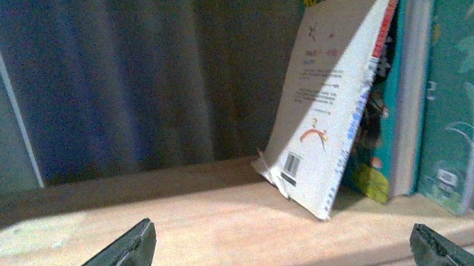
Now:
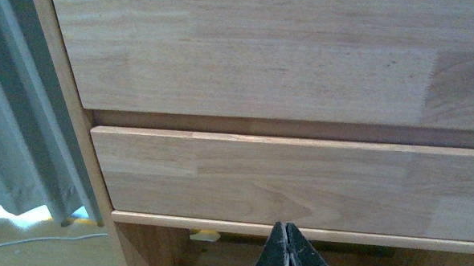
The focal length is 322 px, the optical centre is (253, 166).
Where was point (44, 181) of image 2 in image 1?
out of view
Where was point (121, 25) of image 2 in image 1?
out of view
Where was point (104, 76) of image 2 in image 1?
out of view
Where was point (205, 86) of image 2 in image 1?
out of view
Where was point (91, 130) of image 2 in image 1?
out of view
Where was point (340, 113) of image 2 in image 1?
out of view
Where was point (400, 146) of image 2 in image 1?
out of view
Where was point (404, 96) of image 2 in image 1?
out of view
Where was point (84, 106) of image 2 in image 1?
out of view
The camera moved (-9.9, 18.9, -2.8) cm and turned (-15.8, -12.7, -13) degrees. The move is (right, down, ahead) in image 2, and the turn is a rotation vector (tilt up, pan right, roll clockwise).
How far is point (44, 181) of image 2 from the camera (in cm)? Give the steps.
Same point in image 1: out of view, so can't triangulate
Estimated depth: about 98.5 cm
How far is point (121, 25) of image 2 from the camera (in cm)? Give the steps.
Same point in image 1: out of view, so can't triangulate
Estimated depth: about 32.5 cm
